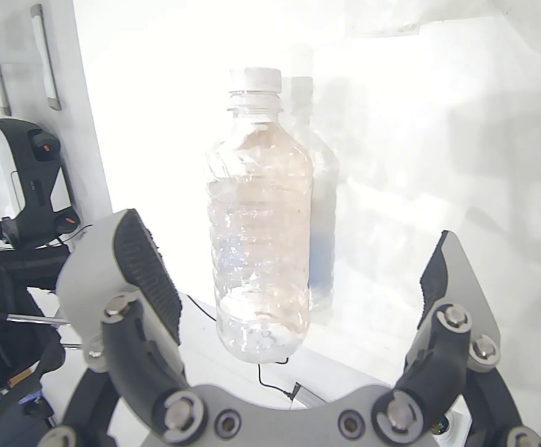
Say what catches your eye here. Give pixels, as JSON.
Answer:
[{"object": "clear bottle", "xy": [259, 188]}]

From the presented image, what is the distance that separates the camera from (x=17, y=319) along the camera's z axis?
1320 mm

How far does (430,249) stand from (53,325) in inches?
70.45

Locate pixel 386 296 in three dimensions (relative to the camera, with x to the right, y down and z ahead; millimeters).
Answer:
(78, 49, 191)

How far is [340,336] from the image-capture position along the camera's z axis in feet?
0.735

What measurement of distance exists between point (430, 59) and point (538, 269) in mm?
121

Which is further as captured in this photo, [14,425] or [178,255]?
[14,425]

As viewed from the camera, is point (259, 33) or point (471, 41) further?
point (259, 33)

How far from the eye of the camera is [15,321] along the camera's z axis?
132.1cm

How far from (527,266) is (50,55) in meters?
1.899

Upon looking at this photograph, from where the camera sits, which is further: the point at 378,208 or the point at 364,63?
the point at 378,208

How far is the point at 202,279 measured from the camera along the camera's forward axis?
29.8 cm

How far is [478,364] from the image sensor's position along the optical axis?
7.3 centimetres

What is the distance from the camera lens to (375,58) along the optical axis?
14.8 cm

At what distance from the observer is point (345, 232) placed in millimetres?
192

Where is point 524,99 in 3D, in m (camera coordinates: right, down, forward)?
(0.115, -0.056, 0.117)

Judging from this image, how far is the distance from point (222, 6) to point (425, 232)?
0.633ft

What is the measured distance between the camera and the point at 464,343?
73 mm
